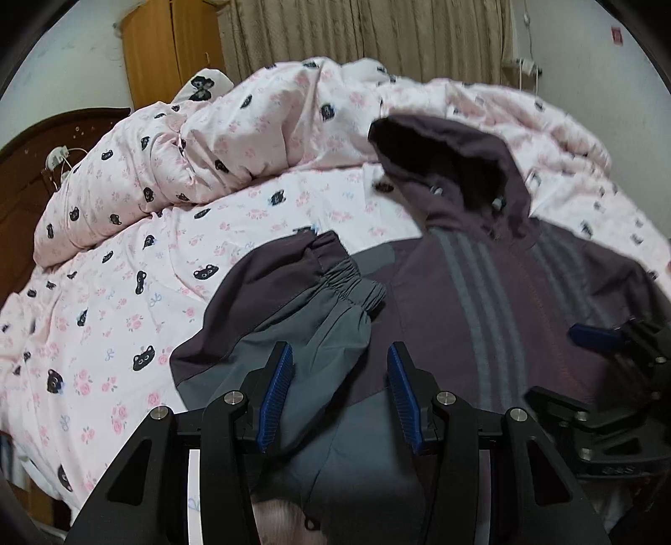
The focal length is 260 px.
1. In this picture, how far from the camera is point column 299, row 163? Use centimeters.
I'd say 41.7 centimeters.
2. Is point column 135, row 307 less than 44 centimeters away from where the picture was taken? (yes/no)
yes
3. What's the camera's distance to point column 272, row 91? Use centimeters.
Point column 272, row 91 sits about 31.9 centimeters away.
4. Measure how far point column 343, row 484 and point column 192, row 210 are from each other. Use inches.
Somewhere around 18.2 inches.
